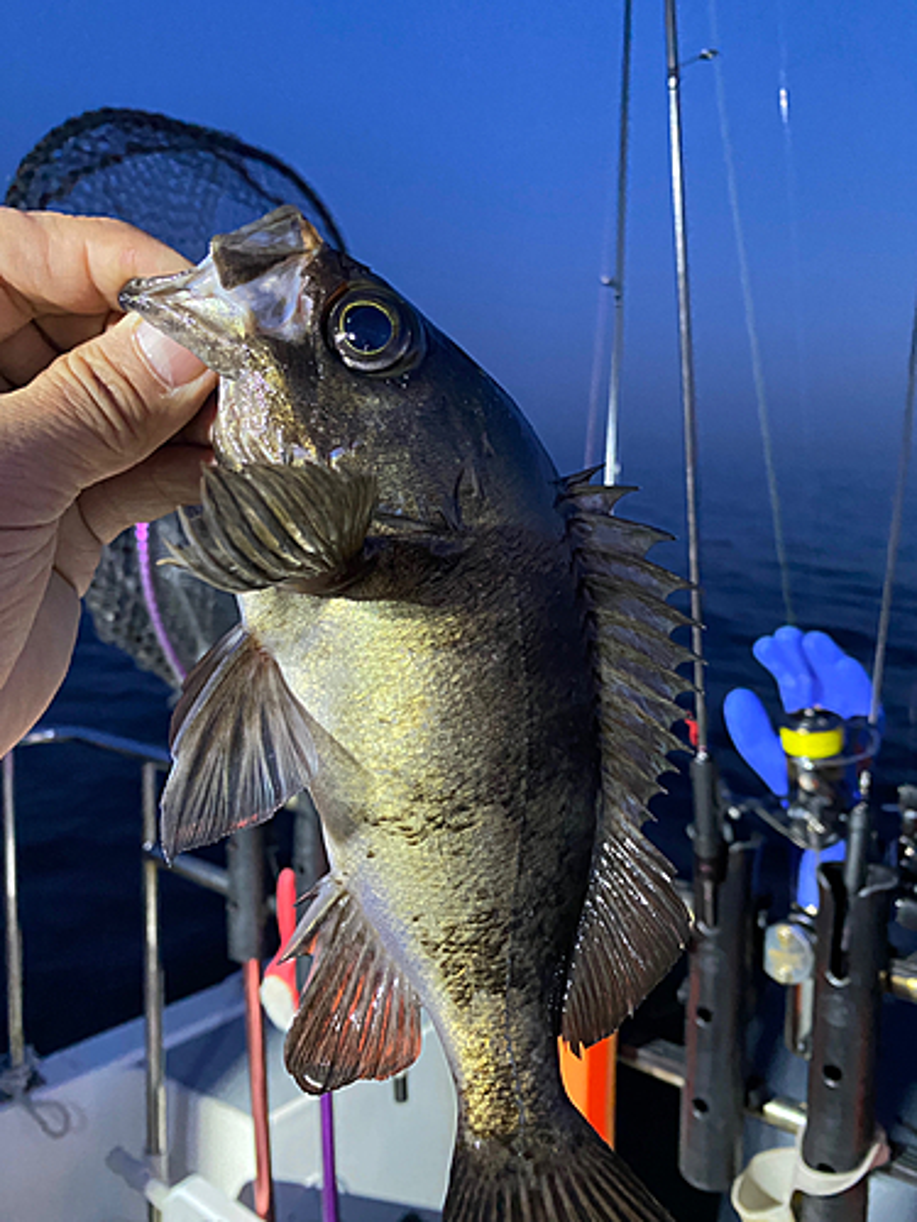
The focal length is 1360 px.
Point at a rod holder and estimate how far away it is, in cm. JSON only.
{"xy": [717, 1032], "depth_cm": 87.7}
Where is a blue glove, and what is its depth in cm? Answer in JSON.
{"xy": [798, 690], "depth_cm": 106.1}
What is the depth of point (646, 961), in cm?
55.3
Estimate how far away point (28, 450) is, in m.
0.576
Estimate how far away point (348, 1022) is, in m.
0.549
